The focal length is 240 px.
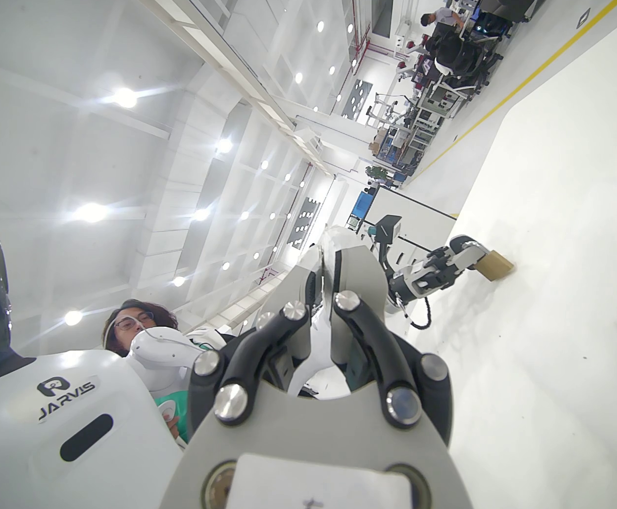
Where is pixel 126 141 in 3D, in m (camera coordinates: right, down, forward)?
(-2.239, -1.394, 2.682)

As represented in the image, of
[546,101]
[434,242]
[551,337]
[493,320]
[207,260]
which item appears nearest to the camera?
[551,337]

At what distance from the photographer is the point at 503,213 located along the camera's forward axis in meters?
0.38

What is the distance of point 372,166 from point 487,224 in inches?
227.11

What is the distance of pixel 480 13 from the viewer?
273.8cm

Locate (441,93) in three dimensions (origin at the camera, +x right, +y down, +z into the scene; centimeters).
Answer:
(250.5, -301.5, 405.9)

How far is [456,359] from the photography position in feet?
1.17

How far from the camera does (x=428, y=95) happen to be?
4.04m

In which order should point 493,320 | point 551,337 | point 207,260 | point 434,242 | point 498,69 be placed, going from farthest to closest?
point 207,260, point 498,69, point 434,242, point 493,320, point 551,337

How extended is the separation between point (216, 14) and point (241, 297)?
5903mm

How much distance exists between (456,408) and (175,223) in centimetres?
436.8

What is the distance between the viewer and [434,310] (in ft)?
1.62

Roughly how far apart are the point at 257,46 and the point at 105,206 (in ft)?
10.92

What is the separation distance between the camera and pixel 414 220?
222.5 cm

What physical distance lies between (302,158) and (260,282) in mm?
3652

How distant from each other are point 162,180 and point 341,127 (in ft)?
11.85

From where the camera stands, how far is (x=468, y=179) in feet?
7.94

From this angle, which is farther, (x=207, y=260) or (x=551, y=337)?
(x=207, y=260)

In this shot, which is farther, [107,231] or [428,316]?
[107,231]

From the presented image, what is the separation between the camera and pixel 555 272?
0.778ft

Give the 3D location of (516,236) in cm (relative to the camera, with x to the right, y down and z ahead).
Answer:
(30.6, -2.6, 32.4)

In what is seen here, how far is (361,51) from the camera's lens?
5570 mm
